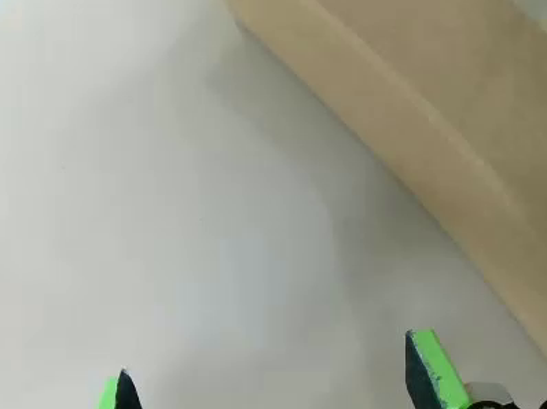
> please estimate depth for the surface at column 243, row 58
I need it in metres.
0.267
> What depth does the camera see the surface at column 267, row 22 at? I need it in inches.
8.4
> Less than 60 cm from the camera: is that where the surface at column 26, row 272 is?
yes
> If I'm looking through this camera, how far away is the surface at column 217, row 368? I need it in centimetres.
24.7
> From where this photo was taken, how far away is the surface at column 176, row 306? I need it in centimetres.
25.4
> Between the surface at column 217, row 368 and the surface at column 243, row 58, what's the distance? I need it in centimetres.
16.7
